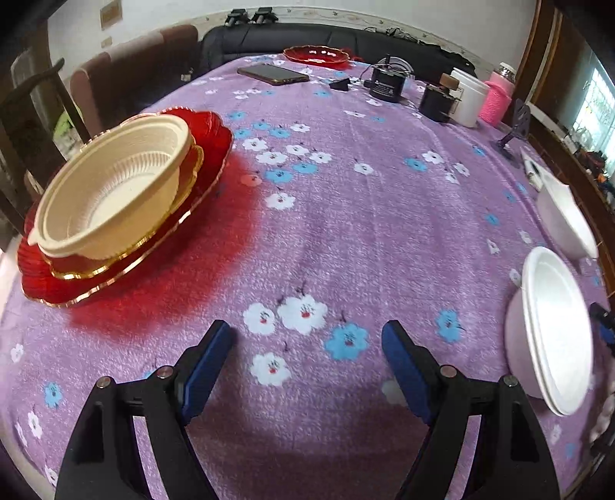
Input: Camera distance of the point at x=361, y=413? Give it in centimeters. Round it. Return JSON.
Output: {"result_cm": 10}
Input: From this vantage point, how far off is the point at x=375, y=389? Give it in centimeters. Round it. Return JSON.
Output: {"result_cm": 11}
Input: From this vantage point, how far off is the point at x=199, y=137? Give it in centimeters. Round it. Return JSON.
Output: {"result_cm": 16}
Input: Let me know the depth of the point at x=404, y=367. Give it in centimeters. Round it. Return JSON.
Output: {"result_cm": 8}
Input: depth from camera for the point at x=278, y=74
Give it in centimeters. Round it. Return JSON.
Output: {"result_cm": 34}
